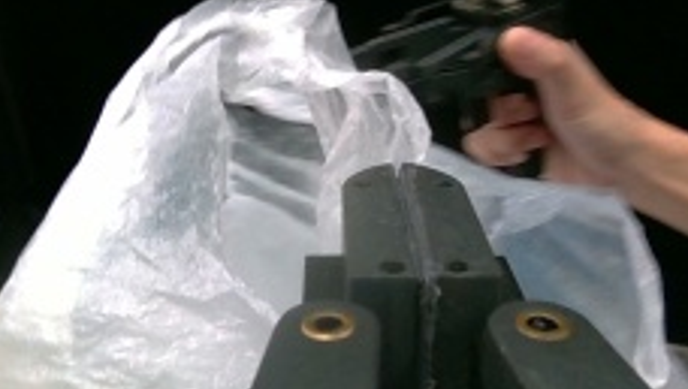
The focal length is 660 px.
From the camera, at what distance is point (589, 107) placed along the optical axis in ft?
1.125

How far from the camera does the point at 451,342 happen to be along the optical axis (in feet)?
0.270

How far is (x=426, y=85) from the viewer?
1.099 feet

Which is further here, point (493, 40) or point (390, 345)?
point (493, 40)

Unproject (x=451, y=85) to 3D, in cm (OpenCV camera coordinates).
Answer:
(5.5, -5.6, 33.5)

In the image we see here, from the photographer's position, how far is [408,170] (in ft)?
0.420

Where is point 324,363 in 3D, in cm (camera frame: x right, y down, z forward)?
(-0.2, 1.7, 6.7)

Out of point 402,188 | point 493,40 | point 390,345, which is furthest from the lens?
point 493,40

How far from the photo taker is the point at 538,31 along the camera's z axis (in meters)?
0.330

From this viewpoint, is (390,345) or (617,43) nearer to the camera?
(390,345)

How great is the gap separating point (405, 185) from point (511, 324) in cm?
5.0

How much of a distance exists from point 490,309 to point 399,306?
1.1 cm

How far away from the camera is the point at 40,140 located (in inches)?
60.69

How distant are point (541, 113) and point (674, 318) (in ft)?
4.137

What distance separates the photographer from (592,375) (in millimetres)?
64

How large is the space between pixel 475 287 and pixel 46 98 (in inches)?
63.50

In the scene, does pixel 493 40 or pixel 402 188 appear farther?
pixel 493 40

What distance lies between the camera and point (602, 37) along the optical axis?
3.622 feet

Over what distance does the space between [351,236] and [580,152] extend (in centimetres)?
30.3

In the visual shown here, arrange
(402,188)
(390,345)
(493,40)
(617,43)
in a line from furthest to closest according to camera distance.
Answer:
(617,43), (493,40), (402,188), (390,345)

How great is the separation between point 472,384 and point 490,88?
0.921 ft

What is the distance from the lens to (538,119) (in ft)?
1.214

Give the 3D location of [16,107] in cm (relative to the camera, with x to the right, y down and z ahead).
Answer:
(-74.5, -19.9, 147.1)
